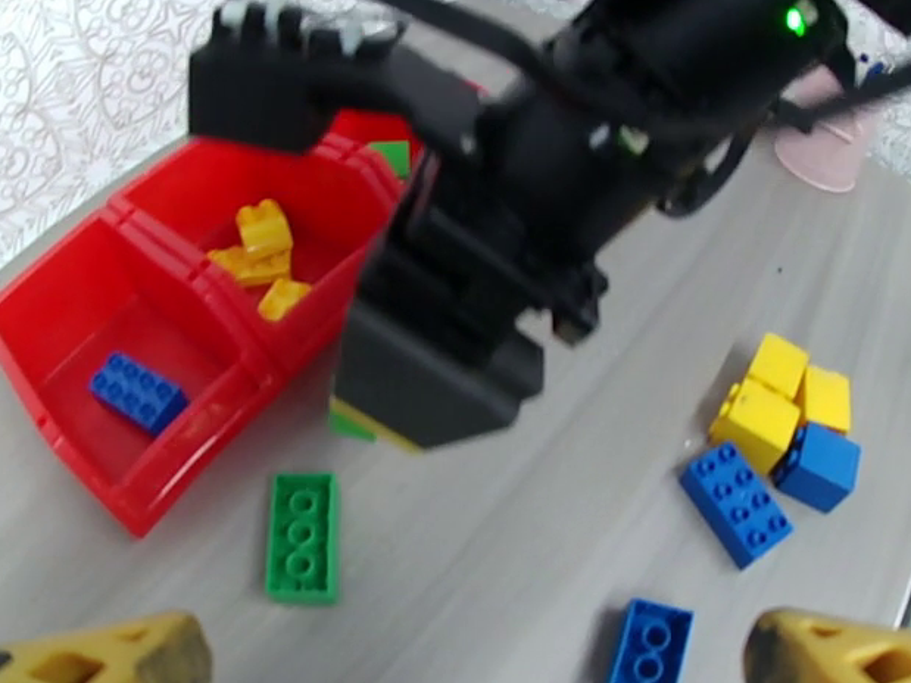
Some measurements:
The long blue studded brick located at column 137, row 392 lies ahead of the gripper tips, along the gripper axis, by 0.227 m.
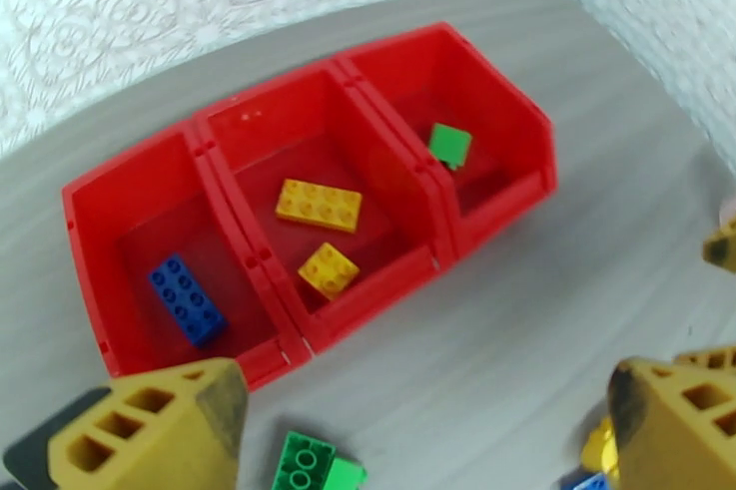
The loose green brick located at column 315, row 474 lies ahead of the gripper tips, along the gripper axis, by 0.049 m.
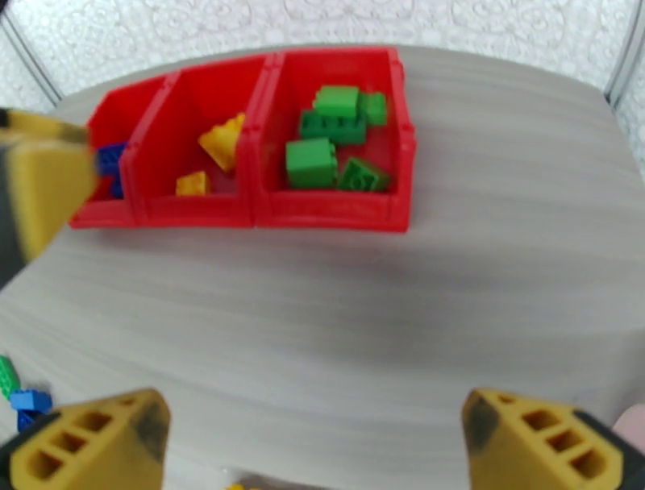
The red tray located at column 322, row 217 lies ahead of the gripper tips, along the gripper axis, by 0.178 m.
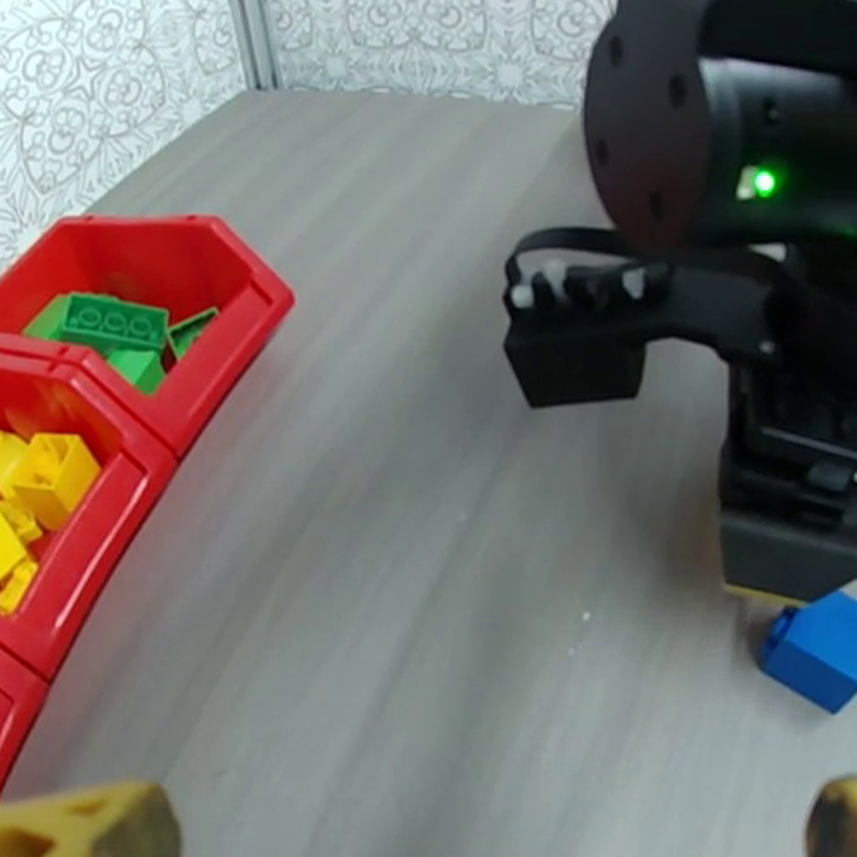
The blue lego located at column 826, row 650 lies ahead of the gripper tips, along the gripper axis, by 0.128 m.
